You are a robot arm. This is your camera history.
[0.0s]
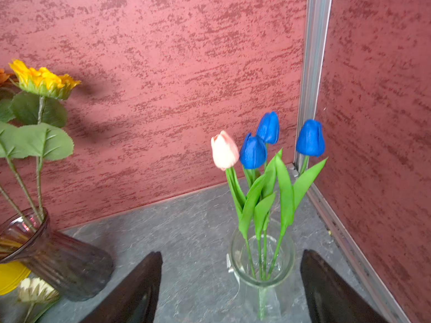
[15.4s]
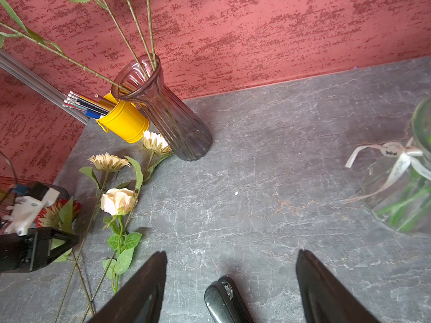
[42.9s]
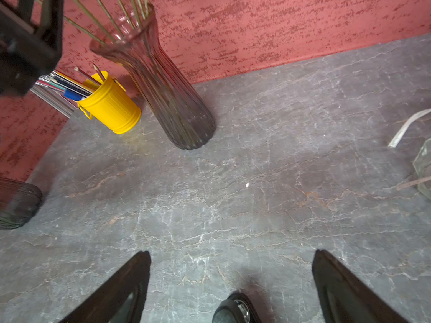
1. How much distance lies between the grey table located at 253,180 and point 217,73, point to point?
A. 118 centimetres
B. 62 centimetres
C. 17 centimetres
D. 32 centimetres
D
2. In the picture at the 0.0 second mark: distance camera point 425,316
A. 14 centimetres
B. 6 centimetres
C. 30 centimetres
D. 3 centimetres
C
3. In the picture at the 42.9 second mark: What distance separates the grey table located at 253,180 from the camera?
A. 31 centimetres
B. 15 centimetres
A
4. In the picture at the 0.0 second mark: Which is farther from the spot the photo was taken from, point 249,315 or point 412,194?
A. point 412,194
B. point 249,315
B
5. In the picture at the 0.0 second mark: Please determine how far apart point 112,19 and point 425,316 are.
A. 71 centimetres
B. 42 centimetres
A
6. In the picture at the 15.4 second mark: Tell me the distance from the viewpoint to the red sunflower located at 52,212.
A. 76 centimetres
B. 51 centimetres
B
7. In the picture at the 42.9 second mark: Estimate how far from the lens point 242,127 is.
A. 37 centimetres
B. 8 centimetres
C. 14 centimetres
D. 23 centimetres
A
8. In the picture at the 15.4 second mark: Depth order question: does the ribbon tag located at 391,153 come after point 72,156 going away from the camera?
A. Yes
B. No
B
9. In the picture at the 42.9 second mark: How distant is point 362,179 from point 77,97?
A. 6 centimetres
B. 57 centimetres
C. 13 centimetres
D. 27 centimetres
B
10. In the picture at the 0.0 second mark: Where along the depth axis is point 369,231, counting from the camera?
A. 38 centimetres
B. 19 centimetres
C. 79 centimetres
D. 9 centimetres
A
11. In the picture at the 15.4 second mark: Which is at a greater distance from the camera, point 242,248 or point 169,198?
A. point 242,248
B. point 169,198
B
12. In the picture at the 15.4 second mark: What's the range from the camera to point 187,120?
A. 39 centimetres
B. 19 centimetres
A
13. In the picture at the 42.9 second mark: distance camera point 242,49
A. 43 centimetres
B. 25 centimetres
A
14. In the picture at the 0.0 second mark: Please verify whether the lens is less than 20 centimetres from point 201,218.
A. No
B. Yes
A
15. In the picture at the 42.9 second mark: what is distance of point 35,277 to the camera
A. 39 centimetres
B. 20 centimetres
A
